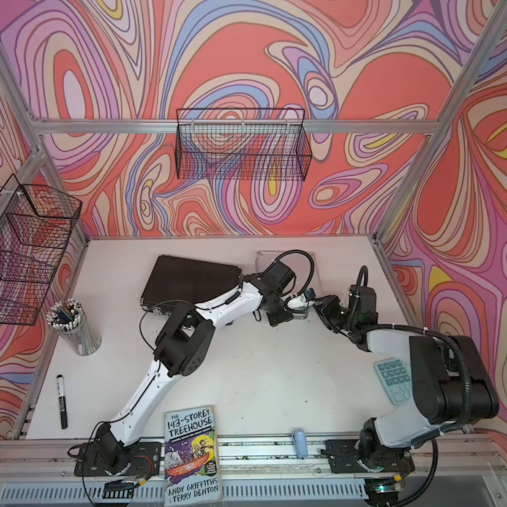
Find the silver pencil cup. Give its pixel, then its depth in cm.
(72, 323), 79.0 cm
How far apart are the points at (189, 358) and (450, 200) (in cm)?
84.8
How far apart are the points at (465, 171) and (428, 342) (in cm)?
59.7
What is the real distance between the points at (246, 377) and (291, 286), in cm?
28.9
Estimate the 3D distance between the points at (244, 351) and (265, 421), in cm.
19.6
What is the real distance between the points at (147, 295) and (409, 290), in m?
0.899
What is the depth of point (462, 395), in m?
0.429
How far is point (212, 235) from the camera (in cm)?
125.9
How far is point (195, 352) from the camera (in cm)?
58.4
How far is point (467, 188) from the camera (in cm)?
82.0
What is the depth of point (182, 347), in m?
0.606
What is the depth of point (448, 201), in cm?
87.8
